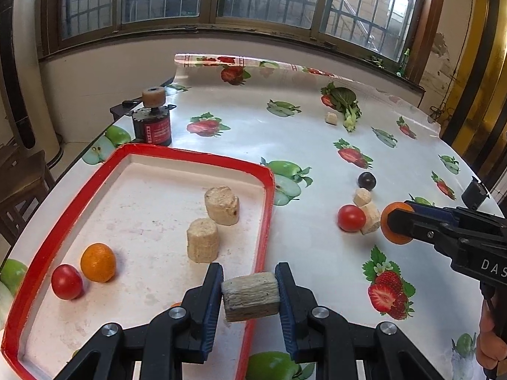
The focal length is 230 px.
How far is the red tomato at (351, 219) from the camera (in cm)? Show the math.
Actual size ≈ 3.2 cm
Opposite edges: (351, 204), (351, 232)
Size in pixels = 232 - 204 = 28 px
Depth = focal length · actual size / size in pixels = 230 · 3.2 / 28 = 26.3 cm
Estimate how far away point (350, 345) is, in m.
0.06
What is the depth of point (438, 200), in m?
0.34
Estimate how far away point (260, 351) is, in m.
0.16
